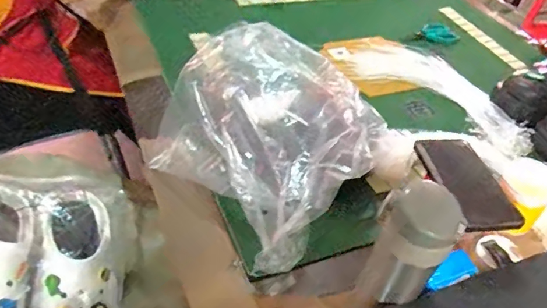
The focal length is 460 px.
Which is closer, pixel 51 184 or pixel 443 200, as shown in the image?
pixel 443 200

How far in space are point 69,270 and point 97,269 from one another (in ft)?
0.129

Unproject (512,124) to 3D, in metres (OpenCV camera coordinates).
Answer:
(0.441, -0.053, 0.810)

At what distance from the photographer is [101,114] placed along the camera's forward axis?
1185 millimetres

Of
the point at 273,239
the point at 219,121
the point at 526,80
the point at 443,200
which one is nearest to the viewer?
the point at 443,200

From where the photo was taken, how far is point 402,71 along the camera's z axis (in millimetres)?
985

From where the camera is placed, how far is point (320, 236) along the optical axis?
57.4 centimetres

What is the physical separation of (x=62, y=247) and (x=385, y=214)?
1.548ft

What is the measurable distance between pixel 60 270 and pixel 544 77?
0.868 meters

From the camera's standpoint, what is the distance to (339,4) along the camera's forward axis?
1.248m

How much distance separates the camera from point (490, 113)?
84.8 centimetres

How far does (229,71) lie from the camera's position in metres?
0.704

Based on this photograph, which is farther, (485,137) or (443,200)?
(485,137)

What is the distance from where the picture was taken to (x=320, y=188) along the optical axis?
56.7 cm

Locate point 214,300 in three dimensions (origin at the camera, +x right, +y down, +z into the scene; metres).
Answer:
(-0.082, 0.212, 0.651)

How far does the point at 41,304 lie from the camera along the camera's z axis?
2.017ft

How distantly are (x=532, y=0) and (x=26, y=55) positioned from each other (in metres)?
2.236

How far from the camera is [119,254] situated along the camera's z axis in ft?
2.303

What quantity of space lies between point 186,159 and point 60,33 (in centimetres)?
51.7

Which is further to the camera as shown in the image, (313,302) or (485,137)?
(485,137)

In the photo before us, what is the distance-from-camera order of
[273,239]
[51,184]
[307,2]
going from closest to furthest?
[273,239]
[51,184]
[307,2]

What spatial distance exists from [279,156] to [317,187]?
0.064 m

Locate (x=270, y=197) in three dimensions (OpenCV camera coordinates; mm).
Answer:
(-1, 55, 563)
